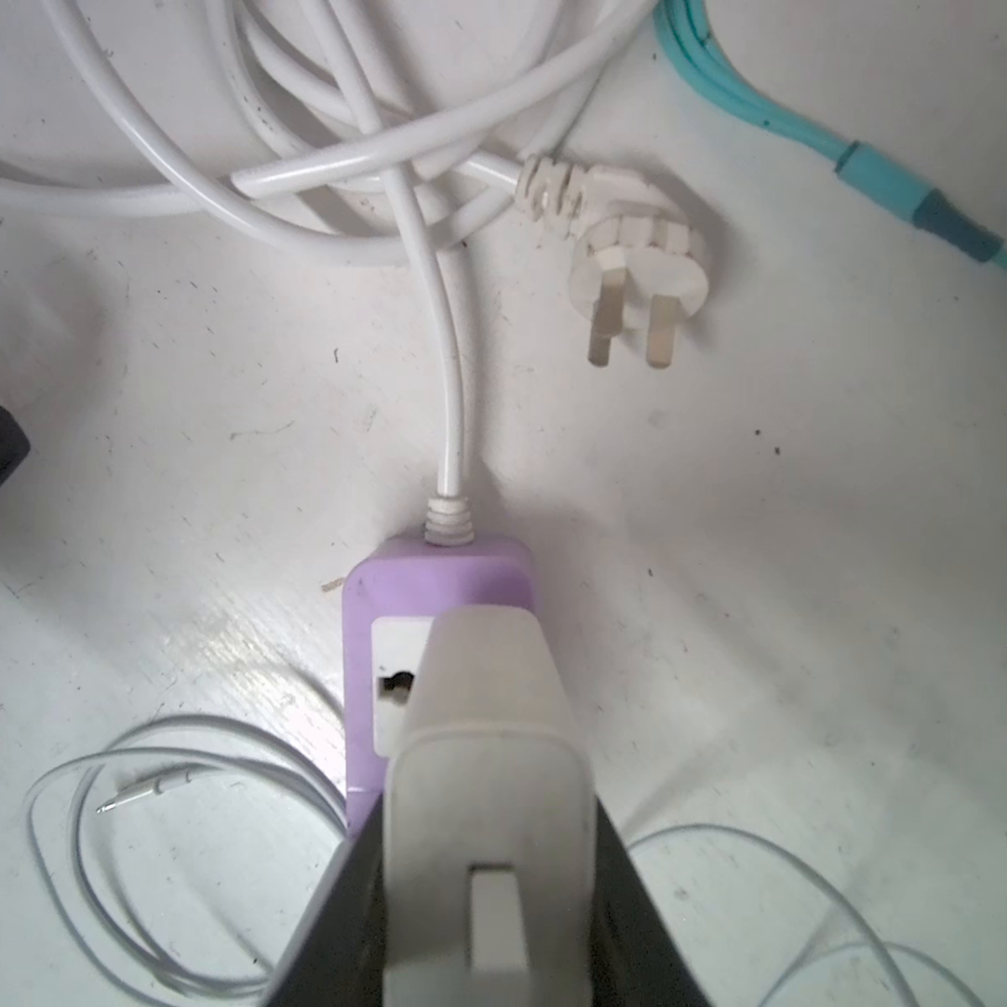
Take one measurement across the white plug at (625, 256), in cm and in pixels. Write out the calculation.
Actual size ~ 4.9 cm
Endpoints: (585, 168), (671, 354)
Size in the image = sqrt((671 - 585)**2 + (354 - 168)**2) = 205 px
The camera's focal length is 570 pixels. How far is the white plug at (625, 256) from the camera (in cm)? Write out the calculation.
Depth = focal length * actual size / size in the image = 570 * 4.9 / 205 = 13.6 cm
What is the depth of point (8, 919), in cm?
18.4
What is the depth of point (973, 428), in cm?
16.0
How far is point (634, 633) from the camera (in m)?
0.168
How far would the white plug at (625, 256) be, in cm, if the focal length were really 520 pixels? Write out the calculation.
Depth = focal length * actual size / size in the image = 520 * 4.9 / 205 = 12.4 cm
